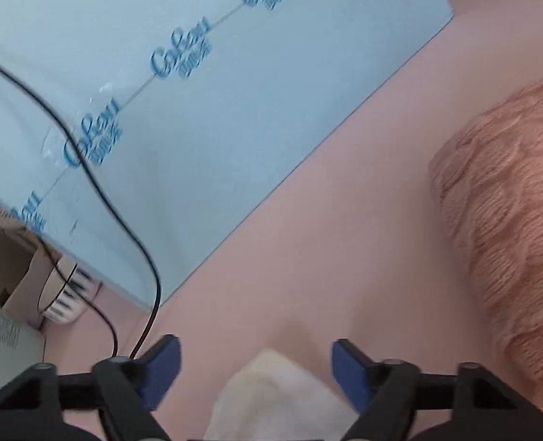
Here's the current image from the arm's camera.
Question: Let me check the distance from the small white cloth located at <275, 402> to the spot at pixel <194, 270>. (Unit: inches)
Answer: 6.7 inches

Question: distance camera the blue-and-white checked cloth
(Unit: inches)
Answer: This image doesn't seem to have a blue-and-white checked cloth in it.

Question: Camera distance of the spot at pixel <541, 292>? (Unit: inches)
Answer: 3.7 inches

